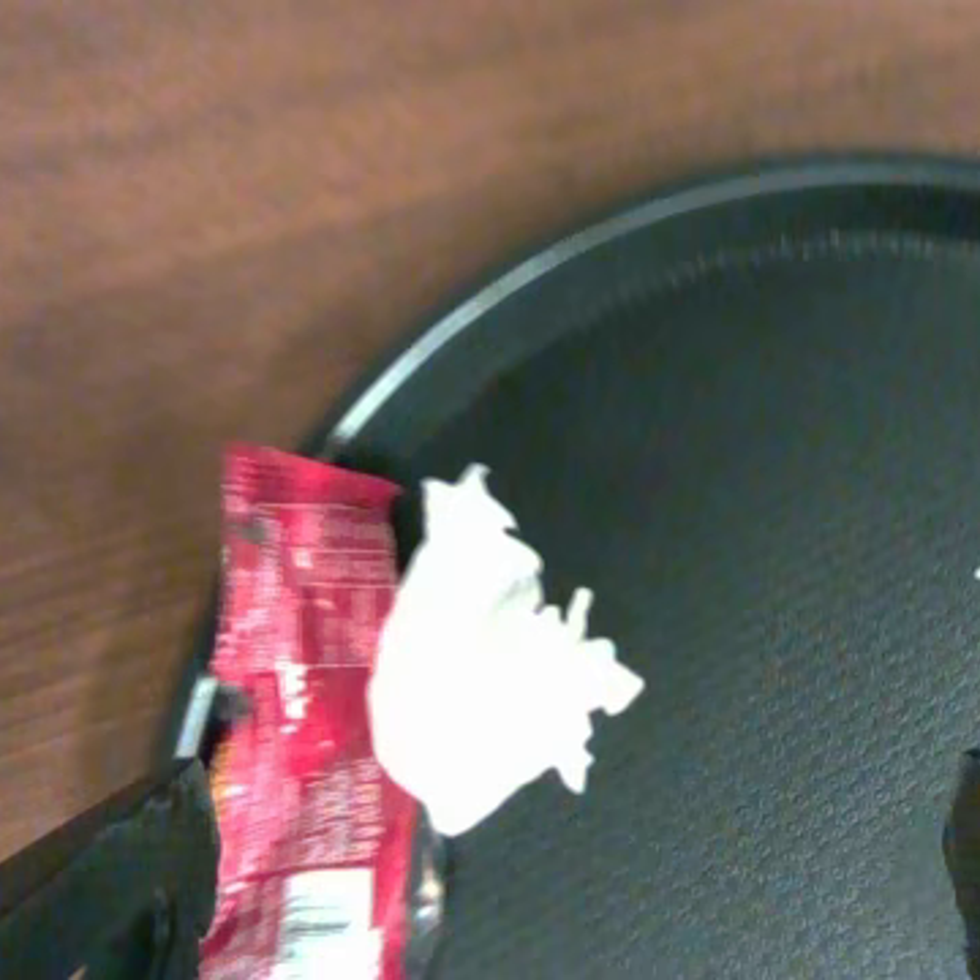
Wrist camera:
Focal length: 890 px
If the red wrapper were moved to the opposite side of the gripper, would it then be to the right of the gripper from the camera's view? yes
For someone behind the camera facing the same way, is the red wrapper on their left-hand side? yes
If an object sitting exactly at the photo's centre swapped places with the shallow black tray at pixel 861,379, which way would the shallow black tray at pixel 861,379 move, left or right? left
